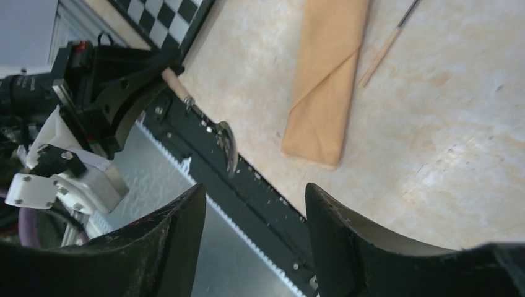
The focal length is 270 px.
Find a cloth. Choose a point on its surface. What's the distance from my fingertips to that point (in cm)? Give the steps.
Where the fingertips would meet: at (255, 187), depth ≈ 14.9 cm
Cloth: at (334, 18), depth ≈ 33.5 cm
Forward = object depth - fingertip depth = 33.5 - 14.9 = 18.6 cm
Right of the fingertips ≈ 9.5 cm
Down from the fingertips ≈ -18.7 cm
Distance = √(forward² + right² + down²) = √(18.6² + 9.5² + (-18.7)²) = 28.0 cm
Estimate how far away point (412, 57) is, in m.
0.33
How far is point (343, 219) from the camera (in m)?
0.09
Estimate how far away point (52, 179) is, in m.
0.16
